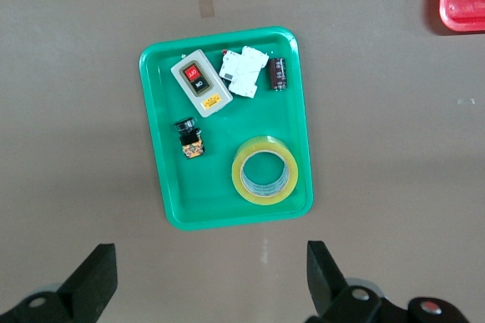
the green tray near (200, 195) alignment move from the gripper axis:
52 mm to the left, then 104 mm down
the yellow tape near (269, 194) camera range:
552 mm
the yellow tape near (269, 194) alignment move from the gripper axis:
69 mm to the right, then 87 mm down
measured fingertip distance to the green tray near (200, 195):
442 mm
